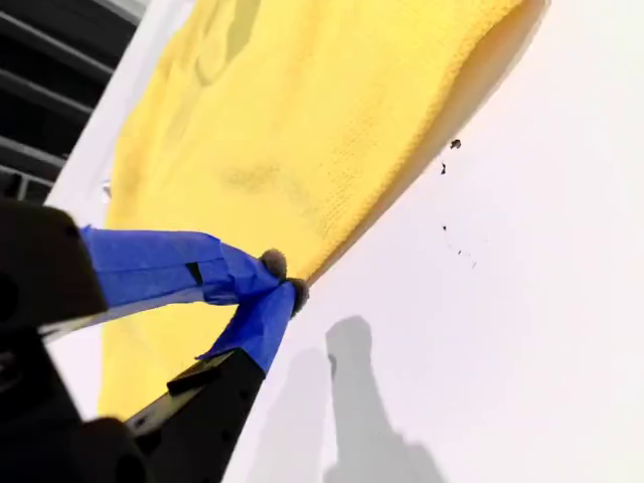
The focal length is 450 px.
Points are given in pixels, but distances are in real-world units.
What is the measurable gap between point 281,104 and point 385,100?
7.7cm

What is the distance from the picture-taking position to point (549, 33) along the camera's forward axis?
0.433 ft

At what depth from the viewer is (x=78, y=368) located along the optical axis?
33.4 cm

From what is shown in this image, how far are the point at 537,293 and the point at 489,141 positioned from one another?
0.049 m

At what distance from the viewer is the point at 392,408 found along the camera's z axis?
0.138 metres

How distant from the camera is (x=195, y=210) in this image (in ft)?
0.921

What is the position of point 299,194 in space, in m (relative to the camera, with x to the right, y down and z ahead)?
(-0.011, -0.020, 0.200)

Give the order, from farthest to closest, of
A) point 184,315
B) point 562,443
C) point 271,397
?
point 184,315
point 271,397
point 562,443

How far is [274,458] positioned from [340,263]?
0.249ft

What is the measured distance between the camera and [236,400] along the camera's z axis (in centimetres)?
9.0

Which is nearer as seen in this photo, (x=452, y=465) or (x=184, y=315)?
(x=452, y=465)

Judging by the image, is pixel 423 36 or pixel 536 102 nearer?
pixel 536 102

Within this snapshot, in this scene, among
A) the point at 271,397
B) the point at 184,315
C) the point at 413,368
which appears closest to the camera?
the point at 413,368

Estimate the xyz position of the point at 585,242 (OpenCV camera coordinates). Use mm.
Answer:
(63, 0, 111)

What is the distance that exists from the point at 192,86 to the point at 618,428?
1.086ft

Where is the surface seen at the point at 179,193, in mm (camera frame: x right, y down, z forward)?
(-98, -32, 307)

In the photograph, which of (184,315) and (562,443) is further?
(184,315)

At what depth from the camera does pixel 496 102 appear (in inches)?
5.51

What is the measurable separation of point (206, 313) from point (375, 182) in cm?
10.7

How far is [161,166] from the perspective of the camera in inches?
13.83

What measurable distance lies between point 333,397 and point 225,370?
7.4 cm

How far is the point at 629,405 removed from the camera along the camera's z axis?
0.315 feet

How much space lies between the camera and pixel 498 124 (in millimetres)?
138
